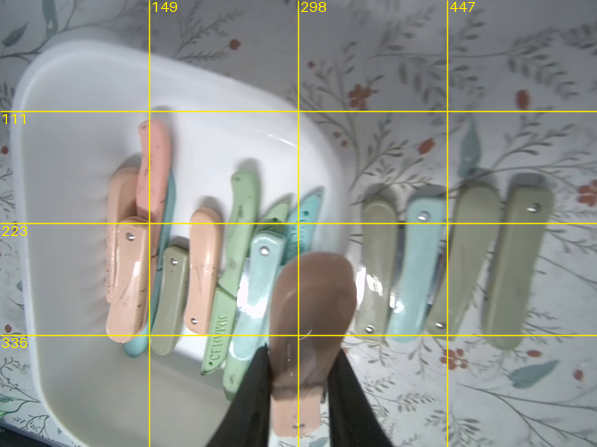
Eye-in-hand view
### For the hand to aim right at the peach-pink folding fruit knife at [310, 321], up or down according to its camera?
Up

